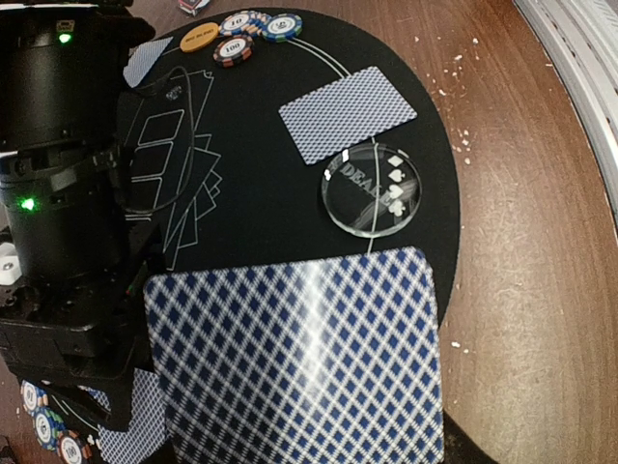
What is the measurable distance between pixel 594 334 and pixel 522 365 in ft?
0.175

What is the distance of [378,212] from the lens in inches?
7.31

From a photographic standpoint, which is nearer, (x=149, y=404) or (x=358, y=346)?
(x=358, y=346)

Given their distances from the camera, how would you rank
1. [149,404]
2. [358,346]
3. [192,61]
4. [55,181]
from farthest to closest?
[192,61]
[149,404]
[55,181]
[358,346]

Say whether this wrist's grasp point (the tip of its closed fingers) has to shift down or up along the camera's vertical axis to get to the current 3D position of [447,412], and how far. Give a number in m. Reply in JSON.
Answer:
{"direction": "down", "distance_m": 0.039}

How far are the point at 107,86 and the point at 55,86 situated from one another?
0.074 ft

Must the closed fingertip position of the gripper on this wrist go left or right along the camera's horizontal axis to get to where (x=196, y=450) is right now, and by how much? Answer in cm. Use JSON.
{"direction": "left", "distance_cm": 2.5}

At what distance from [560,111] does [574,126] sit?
0.051 feet

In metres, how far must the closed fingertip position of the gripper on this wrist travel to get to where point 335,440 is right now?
0.038

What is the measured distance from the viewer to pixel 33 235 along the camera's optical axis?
88 mm

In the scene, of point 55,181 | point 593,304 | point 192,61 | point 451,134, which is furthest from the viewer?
point 192,61

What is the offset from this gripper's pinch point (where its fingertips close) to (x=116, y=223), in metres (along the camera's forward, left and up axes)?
(0.023, 0.083, 0.060)

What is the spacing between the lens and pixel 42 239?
9.1 centimetres

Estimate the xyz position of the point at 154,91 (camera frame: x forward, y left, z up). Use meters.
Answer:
(0.283, 0.168, 0.155)

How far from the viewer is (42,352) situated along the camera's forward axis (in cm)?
8.7

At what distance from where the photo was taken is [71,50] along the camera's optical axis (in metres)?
0.075

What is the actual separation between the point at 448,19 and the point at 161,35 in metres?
0.343

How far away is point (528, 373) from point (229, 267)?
191 millimetres

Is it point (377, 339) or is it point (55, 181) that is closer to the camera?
point (377, 339)

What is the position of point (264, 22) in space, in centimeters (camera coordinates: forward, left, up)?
(26.9, 5.3, 21.6)

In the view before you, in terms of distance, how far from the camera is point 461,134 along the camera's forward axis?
0.198 metres

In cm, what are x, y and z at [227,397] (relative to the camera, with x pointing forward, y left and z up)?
(5.5, 1.7, -2.9)

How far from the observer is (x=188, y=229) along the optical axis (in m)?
0.217

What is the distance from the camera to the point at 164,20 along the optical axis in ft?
1.136

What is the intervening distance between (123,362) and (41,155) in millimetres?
82

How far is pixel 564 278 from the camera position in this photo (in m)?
0.155

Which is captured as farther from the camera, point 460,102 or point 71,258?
point 460,102
